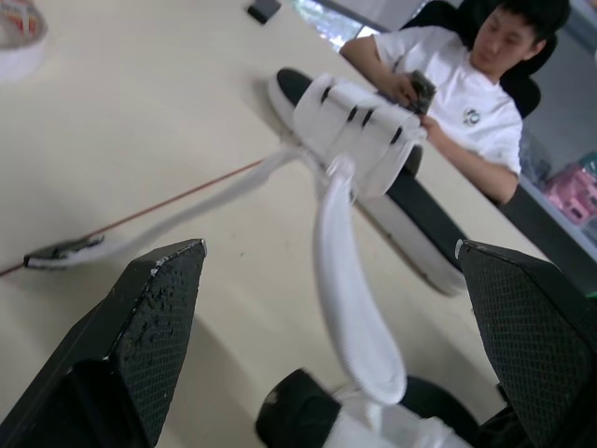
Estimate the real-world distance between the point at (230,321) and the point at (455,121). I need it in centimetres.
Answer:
About 105.0 centimetres.
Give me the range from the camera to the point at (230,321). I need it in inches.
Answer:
About 6.5 inches.
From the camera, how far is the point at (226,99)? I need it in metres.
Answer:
About 0.286 metres.
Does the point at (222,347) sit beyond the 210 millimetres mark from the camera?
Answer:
No.
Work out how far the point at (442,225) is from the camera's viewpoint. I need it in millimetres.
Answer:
About 326 millimetres.
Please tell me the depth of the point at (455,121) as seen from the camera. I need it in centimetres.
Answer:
About 103.8 centimetres.
